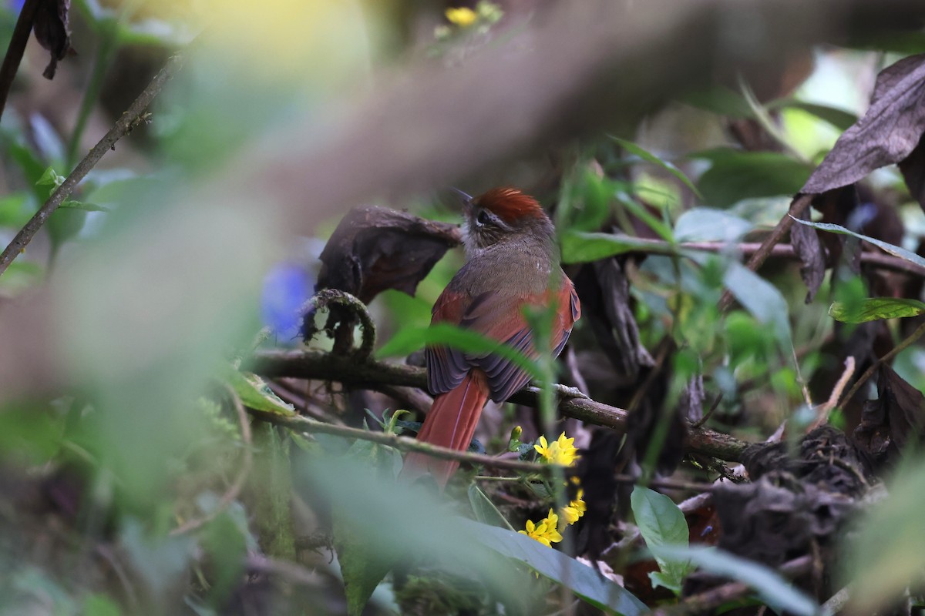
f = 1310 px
the blurred leaf seen at column 457, row 342 camera distance (centimeters)	57
real distance point column 169, row 369 to the blurred leaf seen at column 457, row 342 (centimeters)	15
distance camera to point column 169, row 369 (centimeters)	46
point column 333, row 192 / point column 149, row 288 distance (centimeters)	7
point column 149, row 288 z distance from camera (centimeters)	45
depth of point column 191, row 178 (centimeters)	47
point column 333, row 192 depth from viewpoint (centimeters)	46
